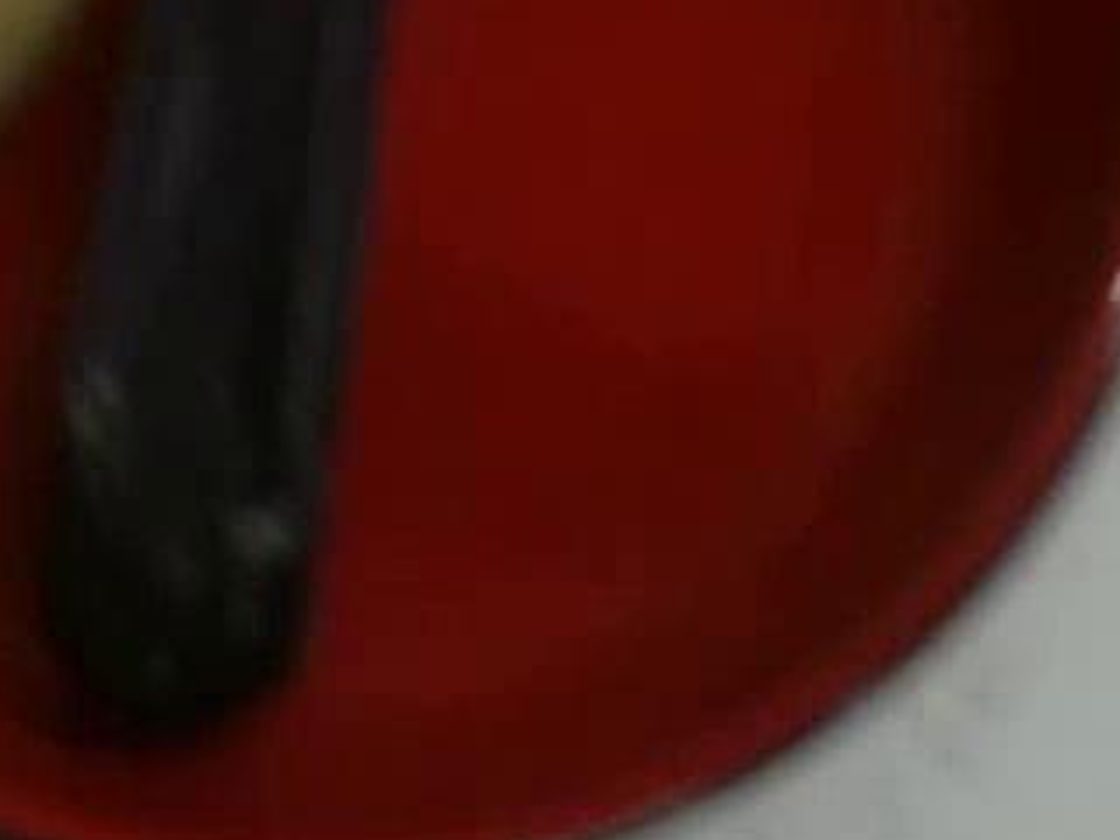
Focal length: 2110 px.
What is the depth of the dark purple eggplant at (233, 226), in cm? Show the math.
True span ≈ 3.8 cm
Opposite edges: (99, 206), (362, 246)
Apparent span = √((362 - 99)² + (246 - 206)²) = 266 px
Distance = focal length · true span / apparent span = 2110 · 3.8 / 266 = 30.1 cm
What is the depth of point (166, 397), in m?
0.287
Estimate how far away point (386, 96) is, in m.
0.326
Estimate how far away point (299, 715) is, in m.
0.310
